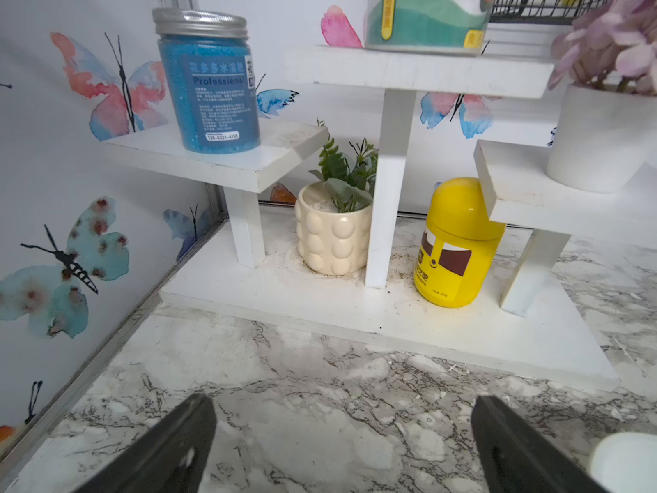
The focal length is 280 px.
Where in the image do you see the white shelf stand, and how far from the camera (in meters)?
[370, 324], 0.276 meters

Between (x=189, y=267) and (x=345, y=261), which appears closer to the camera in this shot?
(x=345, y=261)

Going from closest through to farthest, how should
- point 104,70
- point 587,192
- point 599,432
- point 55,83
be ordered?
point 587,192 → point 599,432 → point 55,83 → point 104,70

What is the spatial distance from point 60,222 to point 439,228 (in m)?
0.36

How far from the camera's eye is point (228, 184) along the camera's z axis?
0.688ft

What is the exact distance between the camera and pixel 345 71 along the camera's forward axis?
15.7 centimetres

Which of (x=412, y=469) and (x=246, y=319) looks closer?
(x=412, y=469)

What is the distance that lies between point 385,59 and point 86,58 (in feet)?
1.03

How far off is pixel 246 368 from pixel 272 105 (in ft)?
1.23

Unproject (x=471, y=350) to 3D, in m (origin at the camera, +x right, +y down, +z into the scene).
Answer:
(0.135, 0.092, 0.253)

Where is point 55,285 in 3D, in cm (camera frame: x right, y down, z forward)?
(-26.4, 3.5, 27.9)

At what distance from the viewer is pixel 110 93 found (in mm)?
316

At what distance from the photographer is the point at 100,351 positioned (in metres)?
0.29

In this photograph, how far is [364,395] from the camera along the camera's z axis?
0.24 metres

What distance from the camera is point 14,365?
0.819 ft

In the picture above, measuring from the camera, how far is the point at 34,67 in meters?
0.25

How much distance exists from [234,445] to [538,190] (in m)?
0.28

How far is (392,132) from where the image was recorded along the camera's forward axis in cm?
21.8
